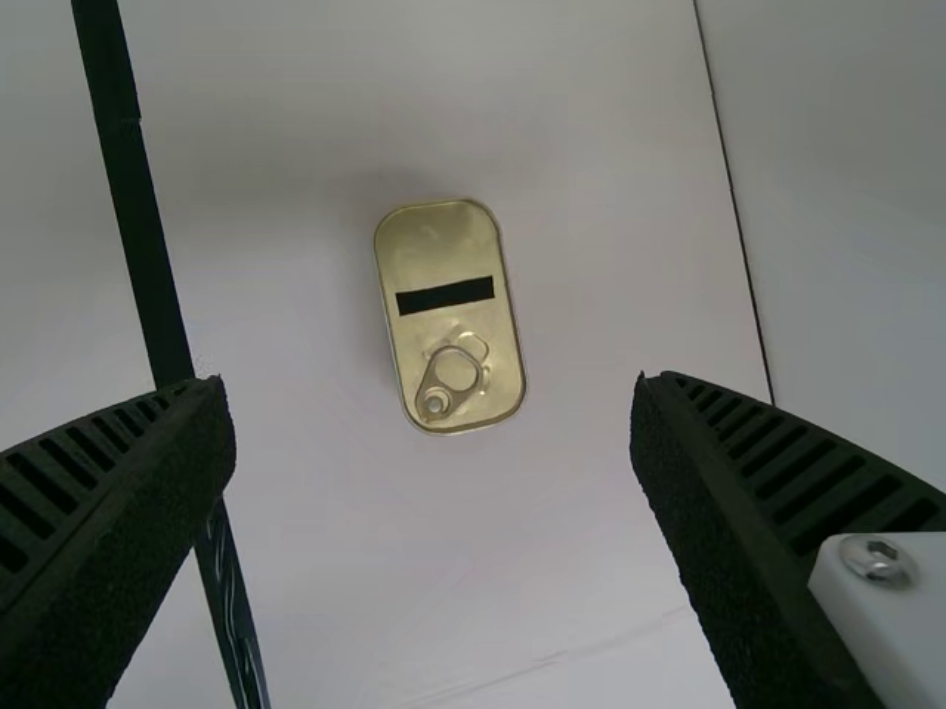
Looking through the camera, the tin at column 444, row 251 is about 25 cm away.
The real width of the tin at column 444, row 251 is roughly 6 cm.
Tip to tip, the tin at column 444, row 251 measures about 10 cm.
